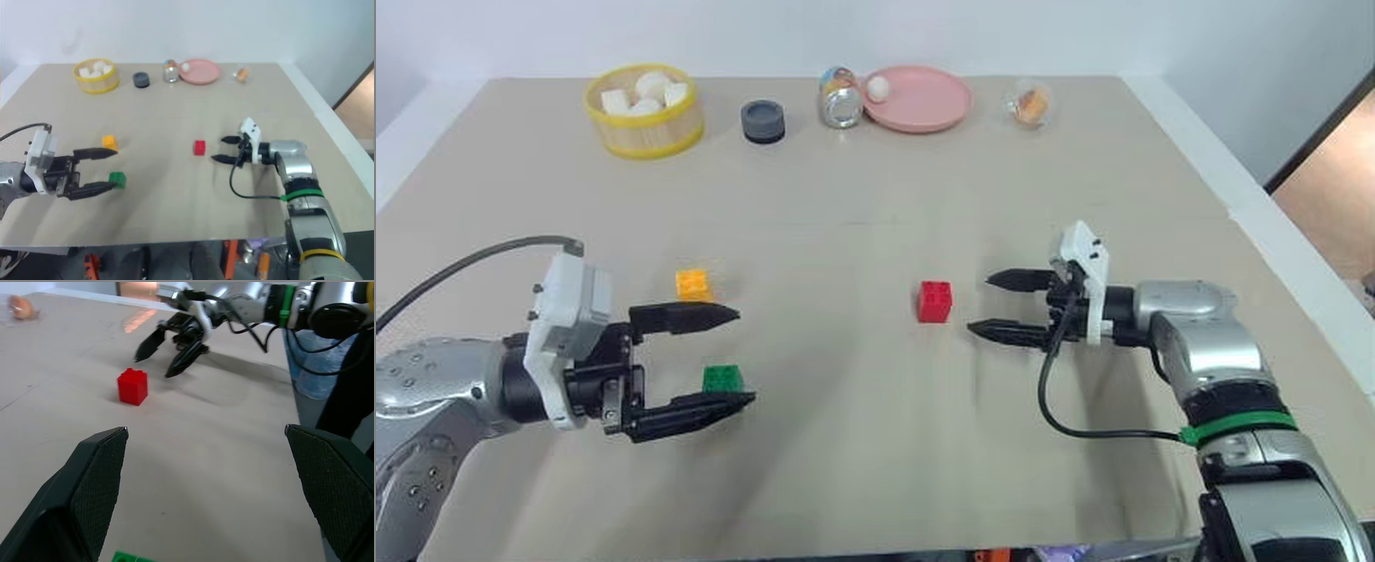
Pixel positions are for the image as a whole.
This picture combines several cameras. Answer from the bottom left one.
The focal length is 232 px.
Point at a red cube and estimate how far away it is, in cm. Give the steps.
Pixel: (133, 385)
Edges: (131, 368), (133, 404)
Size in the image = √((133 − 131)² + (404 − 368)²) = 36 px
Physical size ≈ 5.1 cm
Depth = focal length × physical size / size in the image = 232 × 5.1 / 36 = 32.9 cm
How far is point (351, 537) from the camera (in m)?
0.06
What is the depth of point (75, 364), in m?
0.41
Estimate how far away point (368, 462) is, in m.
0.07
